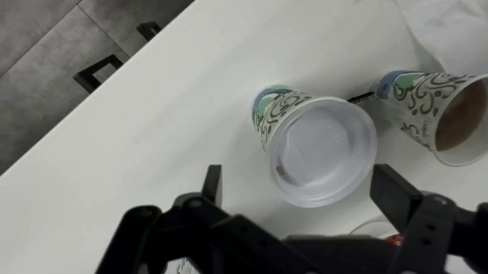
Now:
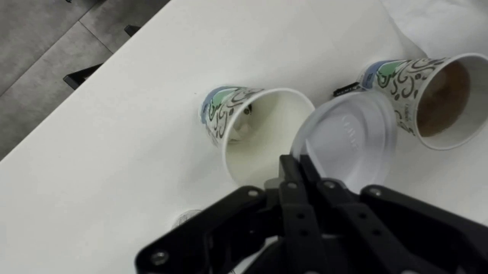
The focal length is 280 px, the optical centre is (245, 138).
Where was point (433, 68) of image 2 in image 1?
[454, 87]
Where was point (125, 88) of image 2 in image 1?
[140, 94]
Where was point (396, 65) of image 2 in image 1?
[414, 78]
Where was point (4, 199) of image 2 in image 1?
[17, 201]
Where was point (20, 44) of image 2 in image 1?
[16, 28]
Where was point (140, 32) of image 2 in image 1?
[158, 37]
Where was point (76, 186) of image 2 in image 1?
[89, 189]
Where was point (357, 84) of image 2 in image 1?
[372, 94]
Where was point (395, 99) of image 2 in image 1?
[413, 114]
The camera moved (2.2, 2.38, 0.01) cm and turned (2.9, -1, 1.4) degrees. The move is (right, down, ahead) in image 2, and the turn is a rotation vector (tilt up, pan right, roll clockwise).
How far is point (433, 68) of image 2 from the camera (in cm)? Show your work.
Same point in image 1: (454, 87)
Lens distortion: small
Corrected for the turn = (454, 87) rotated by (-2.9, 1, -1.4) degrees = (459, 96)
Shift in y = 96 - 68 = 28 px
Pixels from centre = 96 - 138 = -42 px
Depth = (focal length * move down - pixels from centre * move ahead) / shift = (280 * 2.38 - (-42) * 0.01) / 28 = (666.4 - (-0.42)) / 28 = 666.82 / 28 = 23.8 cm
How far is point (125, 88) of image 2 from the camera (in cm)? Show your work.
Same point in image 1: (140, 94)
Lens distortion: small
Corrected for the turn = (140, 94) rotated by (-2.9, 1, -1.4) degrees = (145, 111)
Shift in y = 111 - 88 = 23 px
Pixels from centre = 111 - 138 = -27 px
Depth = (focal length * move down - pixels from centre * move ahead) / shift = (280 * 2.38 - (-27) * 0.01) / 23 = (666.4 - (-0.27)) / 23 = 666.67 / 23 = 29.0 cm
